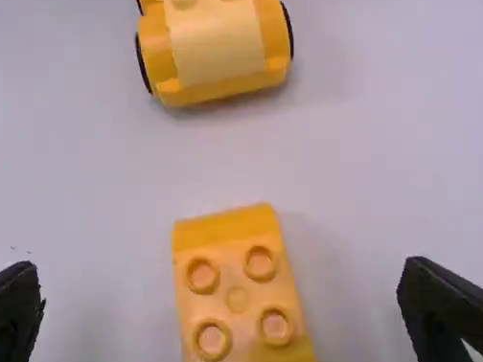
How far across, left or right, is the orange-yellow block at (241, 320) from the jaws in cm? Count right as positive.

0.5

